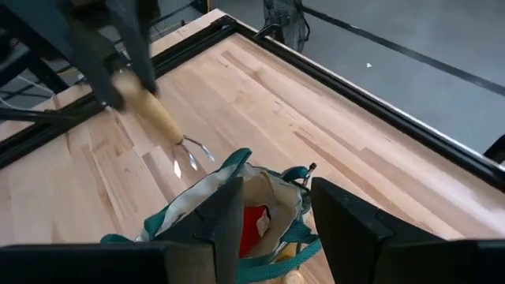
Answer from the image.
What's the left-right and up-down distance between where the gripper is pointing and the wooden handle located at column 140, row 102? Left by 8.4cm / up by 2.2cm
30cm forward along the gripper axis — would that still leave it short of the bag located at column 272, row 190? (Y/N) N
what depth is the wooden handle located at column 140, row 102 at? Approx. 16.1cm
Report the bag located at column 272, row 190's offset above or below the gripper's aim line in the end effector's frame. Down by 10.7cm
